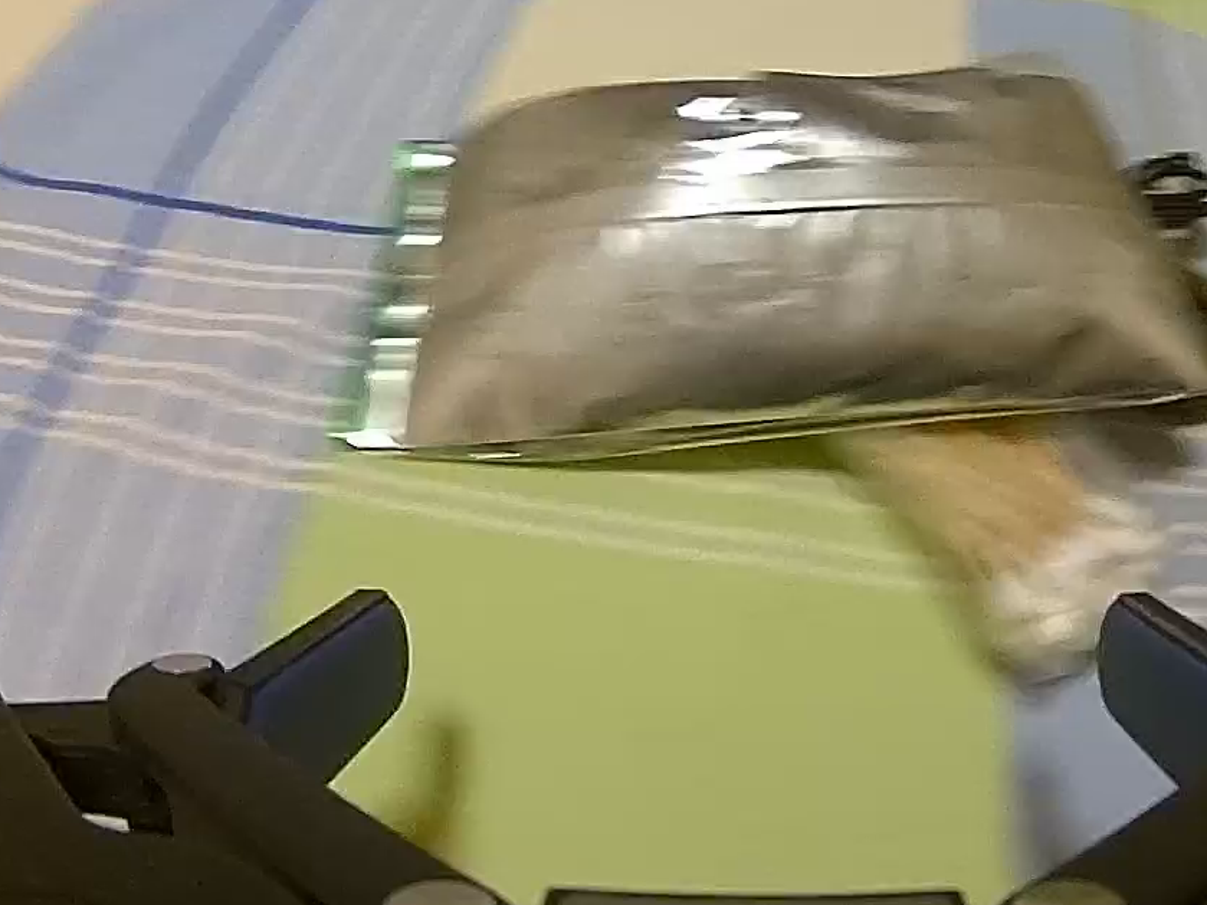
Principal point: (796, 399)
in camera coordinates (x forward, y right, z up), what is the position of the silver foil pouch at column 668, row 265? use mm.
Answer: (220, -18, 16)
